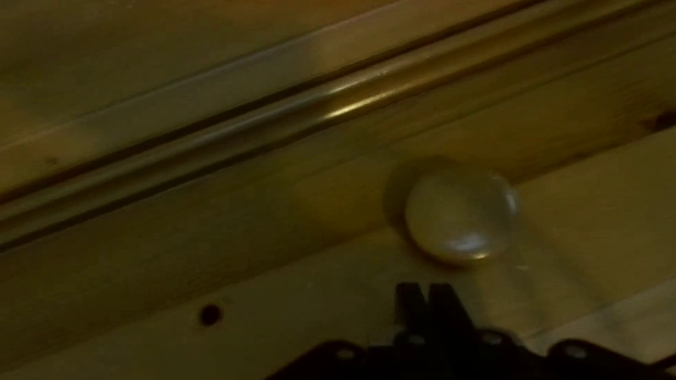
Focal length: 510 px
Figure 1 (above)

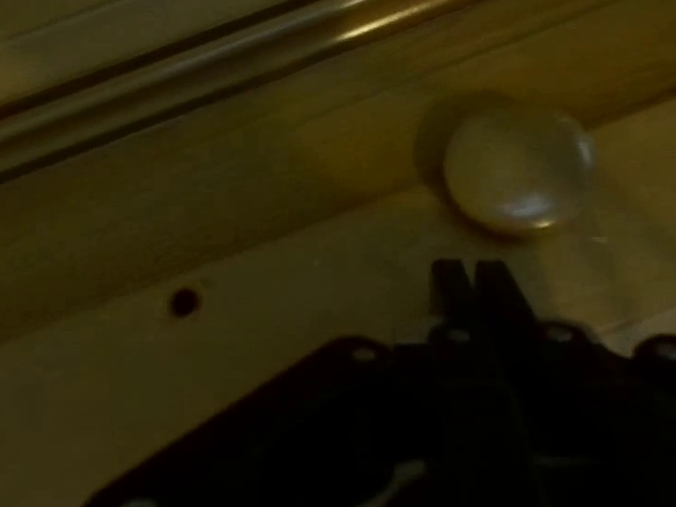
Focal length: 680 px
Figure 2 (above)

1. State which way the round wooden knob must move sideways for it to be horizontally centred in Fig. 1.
left
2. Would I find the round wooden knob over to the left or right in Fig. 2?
right
